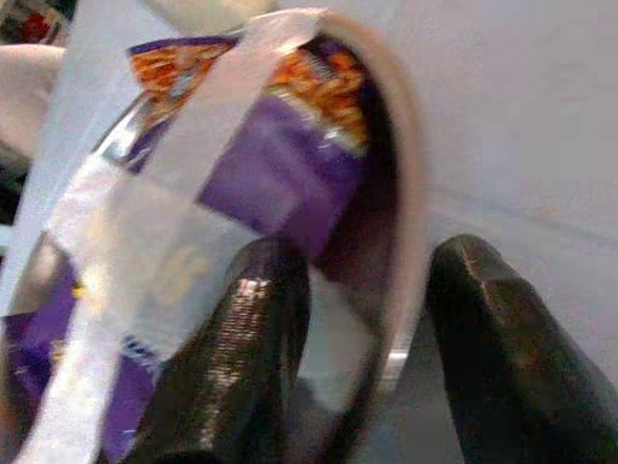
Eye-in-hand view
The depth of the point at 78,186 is 6.3 inches.
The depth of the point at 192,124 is 4.8 inches.
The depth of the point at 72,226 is 5.6 inches.
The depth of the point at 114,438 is 4.4 inches.
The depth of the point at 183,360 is 2.5 inches.
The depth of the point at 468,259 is 3.1 inches.
